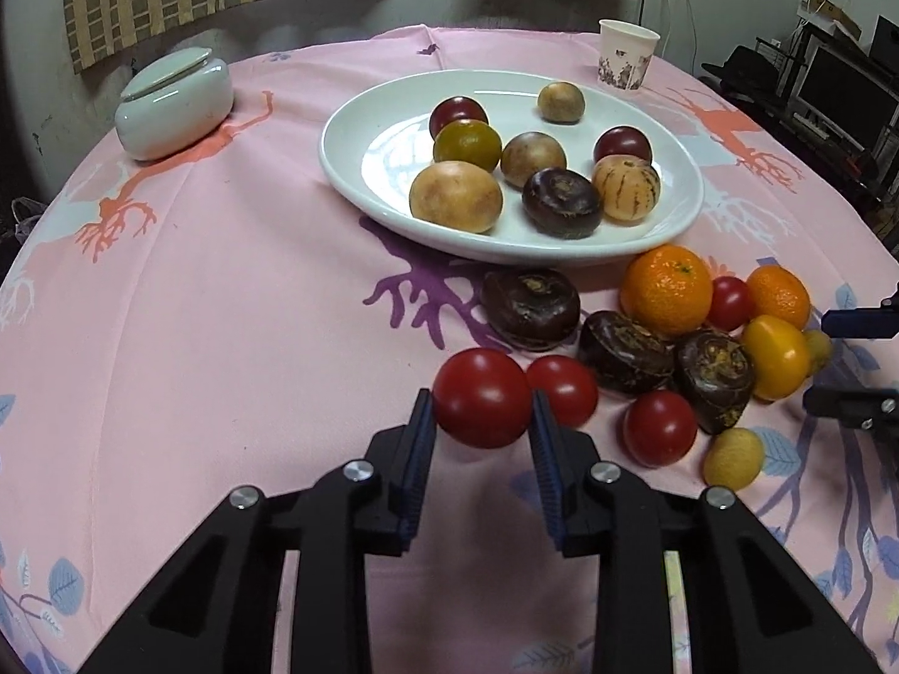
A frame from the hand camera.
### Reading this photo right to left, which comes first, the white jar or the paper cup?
the paper cup

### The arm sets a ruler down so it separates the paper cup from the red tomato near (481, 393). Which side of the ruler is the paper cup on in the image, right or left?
right

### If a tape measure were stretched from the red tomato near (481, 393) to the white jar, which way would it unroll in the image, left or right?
left

